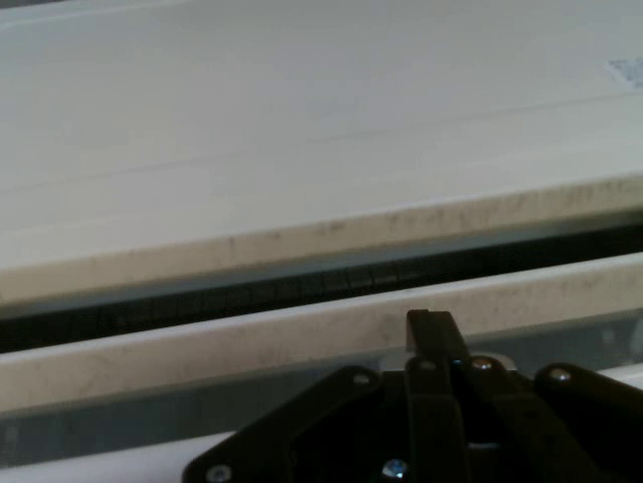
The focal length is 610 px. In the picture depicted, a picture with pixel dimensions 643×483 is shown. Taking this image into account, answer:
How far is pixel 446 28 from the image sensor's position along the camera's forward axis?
1.155 ft

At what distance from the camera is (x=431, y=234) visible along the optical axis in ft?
0.766

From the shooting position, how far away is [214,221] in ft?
0.750

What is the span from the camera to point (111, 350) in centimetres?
20.2

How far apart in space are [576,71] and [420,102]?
0.078 meters

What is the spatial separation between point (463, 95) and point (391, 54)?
6.1cm

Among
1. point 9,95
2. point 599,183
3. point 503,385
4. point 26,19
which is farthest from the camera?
point 26,19

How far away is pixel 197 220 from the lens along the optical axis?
23.0 centimetres

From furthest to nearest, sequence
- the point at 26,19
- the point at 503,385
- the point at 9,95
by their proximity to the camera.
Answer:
the point at 26,19, the point at 9,95, the point at 503,385

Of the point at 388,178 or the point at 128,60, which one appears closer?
the point at 388,178

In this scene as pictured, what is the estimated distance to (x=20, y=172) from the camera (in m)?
0.268

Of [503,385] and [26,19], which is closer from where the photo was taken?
[503,385]

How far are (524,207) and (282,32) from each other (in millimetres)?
207

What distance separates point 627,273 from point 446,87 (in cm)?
12.8

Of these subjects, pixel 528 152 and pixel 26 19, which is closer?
pixel 528 152

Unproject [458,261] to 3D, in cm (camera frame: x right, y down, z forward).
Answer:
(5.4, 0.8, 24.2)

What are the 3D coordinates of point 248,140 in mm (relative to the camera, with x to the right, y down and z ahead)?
(-33, -45, 273)

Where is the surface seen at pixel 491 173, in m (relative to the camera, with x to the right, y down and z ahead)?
(0.066, -0.026, 0.237)

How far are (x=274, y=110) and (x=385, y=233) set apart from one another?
0.099 meters

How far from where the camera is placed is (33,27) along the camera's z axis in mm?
418

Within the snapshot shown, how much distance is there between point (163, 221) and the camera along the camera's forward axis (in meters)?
0.231

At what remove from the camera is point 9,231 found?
234 millimetres
